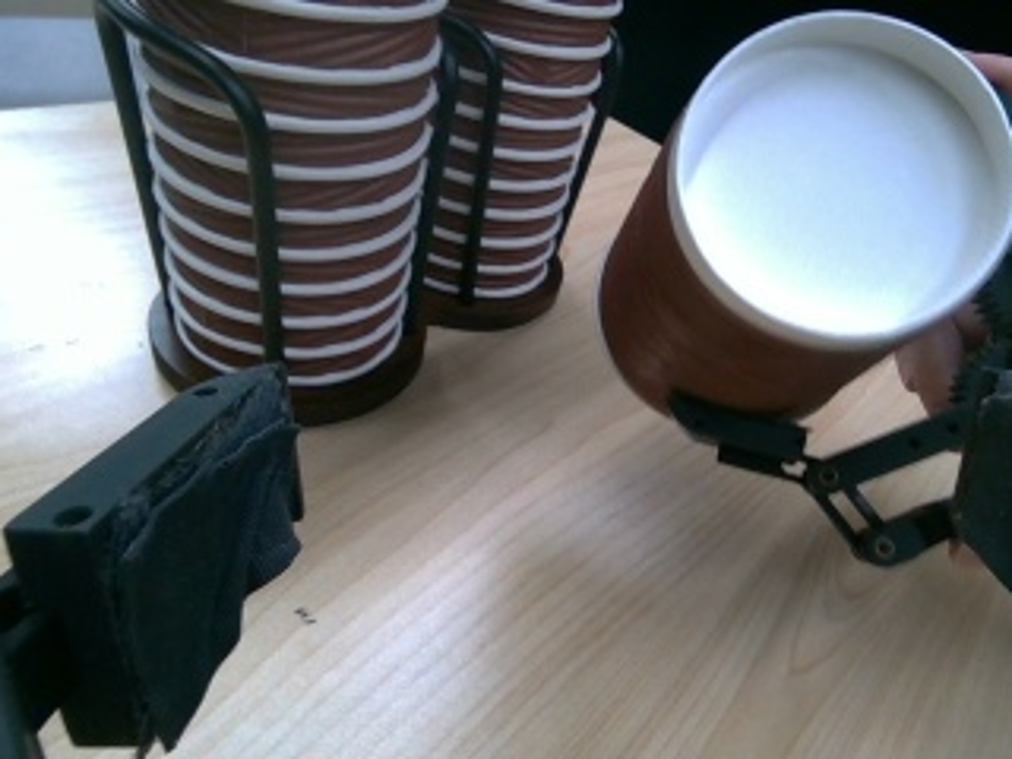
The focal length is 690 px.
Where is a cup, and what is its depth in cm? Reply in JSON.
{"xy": [820, 226], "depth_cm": 13.7}
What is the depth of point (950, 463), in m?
0.331
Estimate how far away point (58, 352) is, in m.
0.255
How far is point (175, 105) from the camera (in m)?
0.190
